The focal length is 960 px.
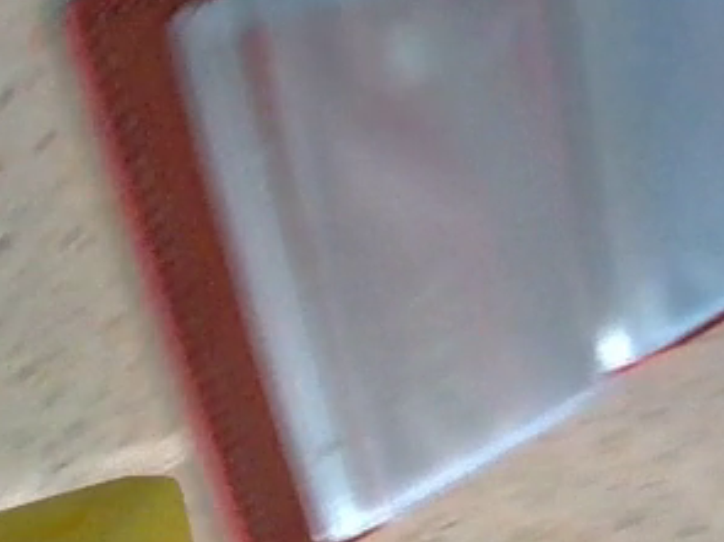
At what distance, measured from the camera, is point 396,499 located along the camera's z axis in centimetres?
18.9

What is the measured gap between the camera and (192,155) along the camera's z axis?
15.2cm

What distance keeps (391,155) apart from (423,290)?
27 millimetres

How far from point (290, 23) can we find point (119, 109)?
30 millimetres

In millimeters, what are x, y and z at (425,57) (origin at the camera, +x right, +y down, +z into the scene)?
(11, -38, 167)

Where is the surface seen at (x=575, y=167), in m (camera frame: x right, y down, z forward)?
(0.043, -0.021, 0.189)

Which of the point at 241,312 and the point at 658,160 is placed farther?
the point at 658,160

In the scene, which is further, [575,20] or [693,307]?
[693,307]

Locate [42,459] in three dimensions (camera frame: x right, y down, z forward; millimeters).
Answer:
(-47, 28, 156)

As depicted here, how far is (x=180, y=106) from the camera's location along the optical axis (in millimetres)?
149

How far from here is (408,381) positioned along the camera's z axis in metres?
0.183

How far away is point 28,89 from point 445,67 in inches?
2.72

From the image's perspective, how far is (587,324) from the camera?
0.658 feet

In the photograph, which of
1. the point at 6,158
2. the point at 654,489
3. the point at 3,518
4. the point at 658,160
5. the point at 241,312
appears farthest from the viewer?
the point at 654,489

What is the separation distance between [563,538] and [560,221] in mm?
73

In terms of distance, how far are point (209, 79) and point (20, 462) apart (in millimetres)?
64

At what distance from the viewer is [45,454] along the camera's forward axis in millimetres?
156

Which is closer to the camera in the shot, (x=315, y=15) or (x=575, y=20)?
(x=315, y=15)

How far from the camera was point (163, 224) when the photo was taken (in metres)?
0.152

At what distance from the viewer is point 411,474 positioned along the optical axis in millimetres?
189

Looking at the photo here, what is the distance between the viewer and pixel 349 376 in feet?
0.581

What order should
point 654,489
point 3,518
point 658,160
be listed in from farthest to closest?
point 654,489, point 658,160, point 3,518
